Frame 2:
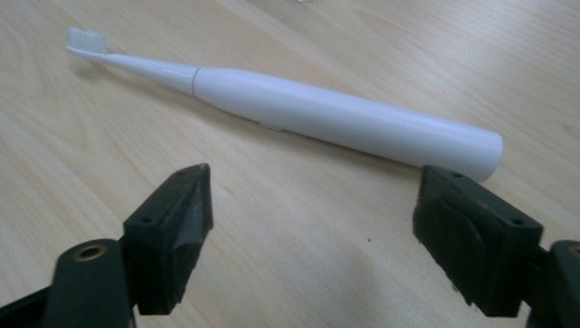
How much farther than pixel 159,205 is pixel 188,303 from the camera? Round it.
2 inches
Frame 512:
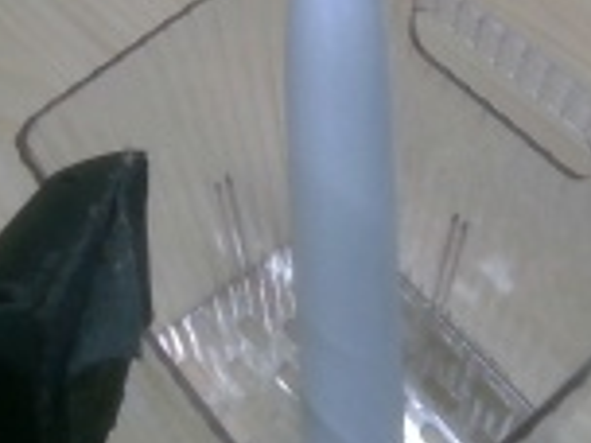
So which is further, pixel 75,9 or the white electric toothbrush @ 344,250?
Pixel 75,9
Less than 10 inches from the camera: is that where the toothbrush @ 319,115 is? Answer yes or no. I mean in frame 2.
Yes
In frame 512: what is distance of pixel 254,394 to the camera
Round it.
10 inches
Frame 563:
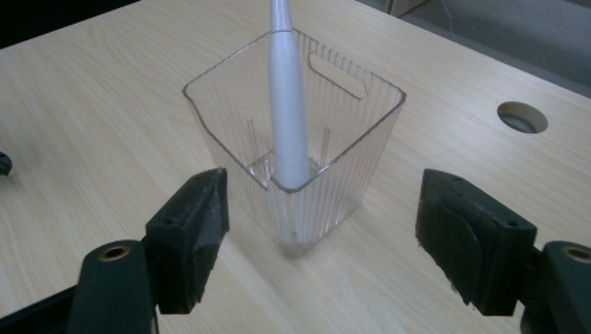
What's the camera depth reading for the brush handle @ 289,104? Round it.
8 inches
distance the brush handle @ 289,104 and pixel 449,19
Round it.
68 inches
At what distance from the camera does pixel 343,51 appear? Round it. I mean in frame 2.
8 inches
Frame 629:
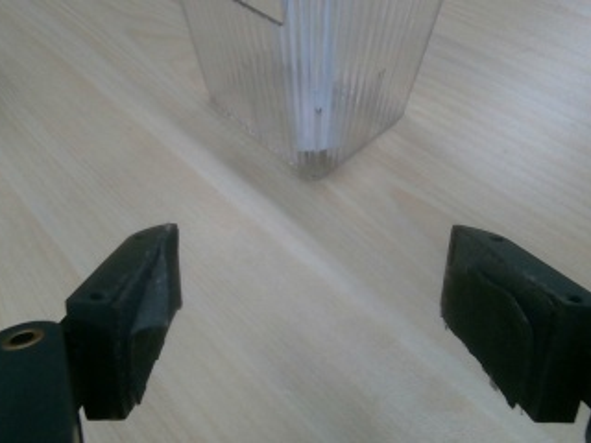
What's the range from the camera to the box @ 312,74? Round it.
6 inches
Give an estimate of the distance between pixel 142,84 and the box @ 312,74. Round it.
6 inches
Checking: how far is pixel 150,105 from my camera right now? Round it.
10 inches
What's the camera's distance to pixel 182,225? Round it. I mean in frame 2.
3 inches
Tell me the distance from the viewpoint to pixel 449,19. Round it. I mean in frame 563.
62 inches
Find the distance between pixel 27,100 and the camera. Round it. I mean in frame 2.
7 inches
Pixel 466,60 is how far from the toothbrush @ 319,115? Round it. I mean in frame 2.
5 inches
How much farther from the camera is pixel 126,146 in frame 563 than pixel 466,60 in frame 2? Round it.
4 inches
